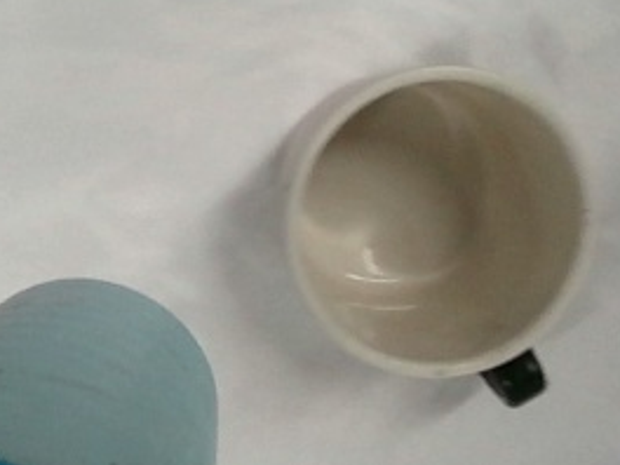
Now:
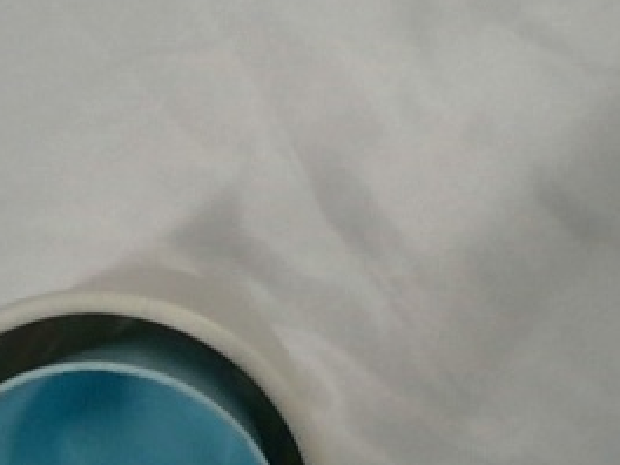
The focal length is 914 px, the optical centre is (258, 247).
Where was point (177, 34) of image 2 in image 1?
out of view
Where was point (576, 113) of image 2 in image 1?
out of view
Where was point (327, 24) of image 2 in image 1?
out of view
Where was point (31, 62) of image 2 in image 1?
out of view
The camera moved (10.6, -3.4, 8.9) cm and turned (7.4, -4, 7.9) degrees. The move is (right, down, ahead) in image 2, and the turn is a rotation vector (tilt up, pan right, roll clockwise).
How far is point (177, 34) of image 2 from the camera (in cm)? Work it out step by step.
Same point in image 1: out of view, so can't triangulate
Depth ≈ 26.5 cm
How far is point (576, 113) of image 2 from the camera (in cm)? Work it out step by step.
Same point in image 1: out of view, so can't triangulate
Depth ≈ 26.7 cm
